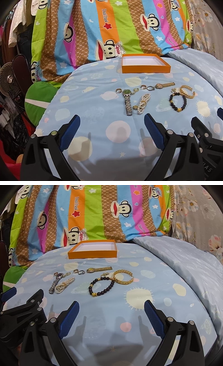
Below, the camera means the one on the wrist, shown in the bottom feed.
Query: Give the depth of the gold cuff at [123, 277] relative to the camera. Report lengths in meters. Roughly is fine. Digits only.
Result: 0.24
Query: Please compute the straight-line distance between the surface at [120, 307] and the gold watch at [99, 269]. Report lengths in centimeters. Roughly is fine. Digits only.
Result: 14
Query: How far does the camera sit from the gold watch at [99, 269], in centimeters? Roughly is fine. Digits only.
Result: 27
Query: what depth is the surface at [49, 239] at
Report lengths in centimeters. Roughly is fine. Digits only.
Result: 52
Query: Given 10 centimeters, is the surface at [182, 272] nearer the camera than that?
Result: no
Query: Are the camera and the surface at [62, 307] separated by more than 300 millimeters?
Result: no
